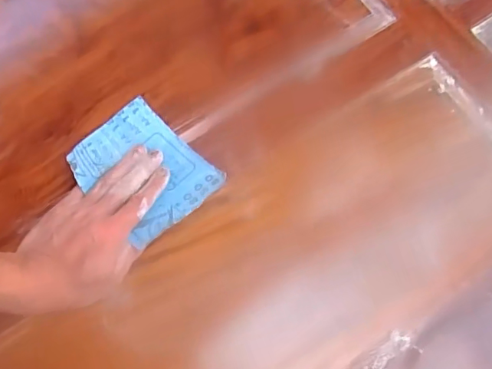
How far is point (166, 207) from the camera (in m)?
0.470
